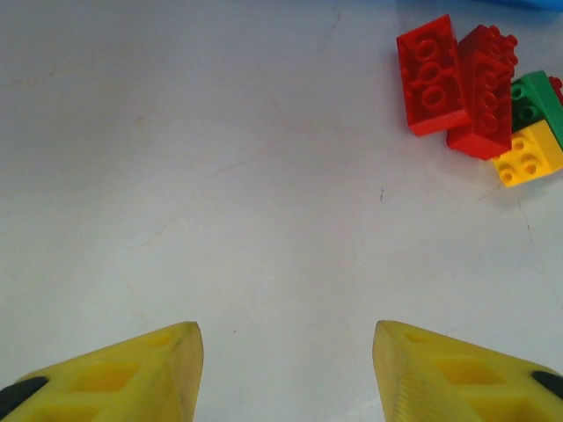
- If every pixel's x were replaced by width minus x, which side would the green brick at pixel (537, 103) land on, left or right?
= left
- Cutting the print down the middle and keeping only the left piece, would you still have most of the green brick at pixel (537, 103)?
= no
